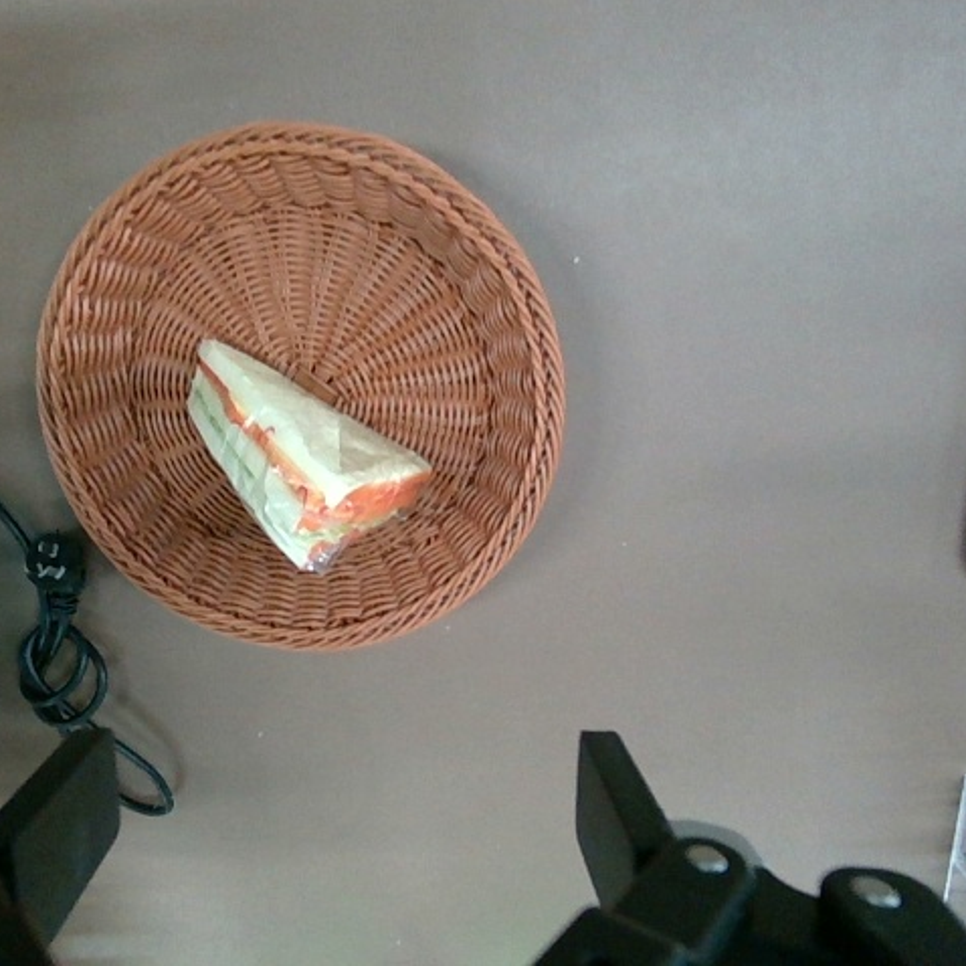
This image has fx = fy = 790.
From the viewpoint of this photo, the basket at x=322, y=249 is 44.7 cm away.
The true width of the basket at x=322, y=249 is 29.1 cm.
